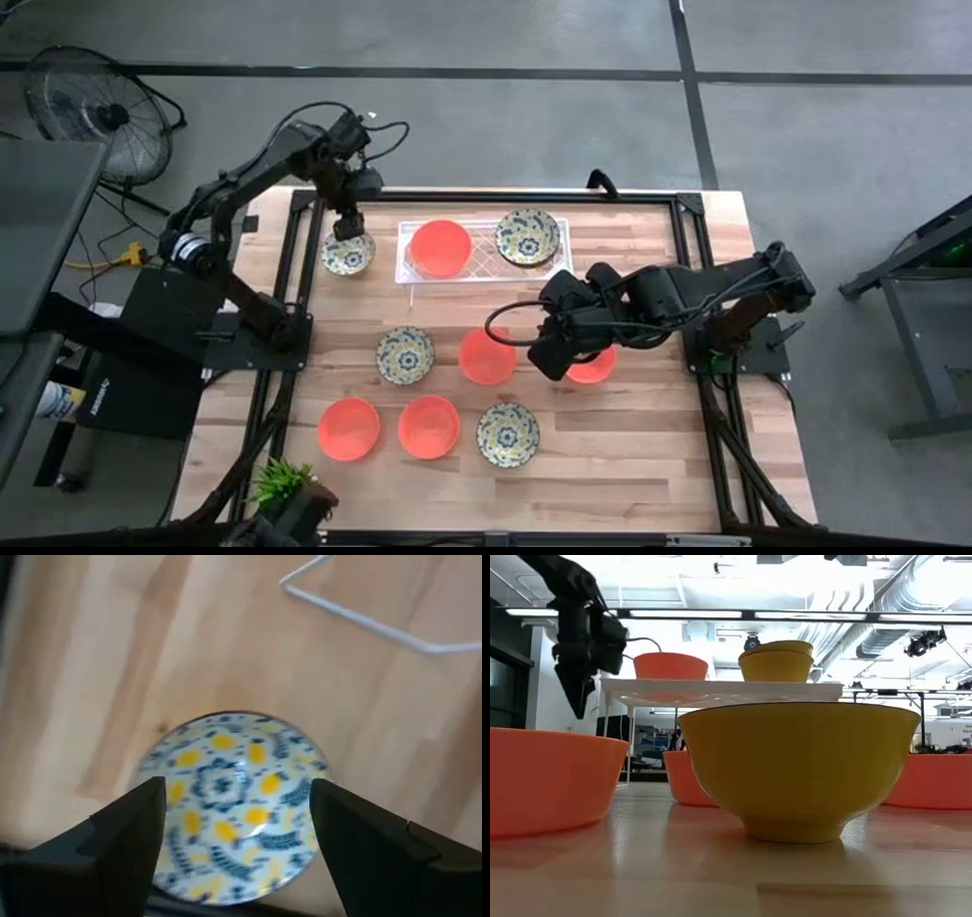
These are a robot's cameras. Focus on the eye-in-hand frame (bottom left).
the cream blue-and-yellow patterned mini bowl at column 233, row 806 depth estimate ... 0.23 meters
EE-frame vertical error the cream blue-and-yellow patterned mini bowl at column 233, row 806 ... down: 0.07 meters
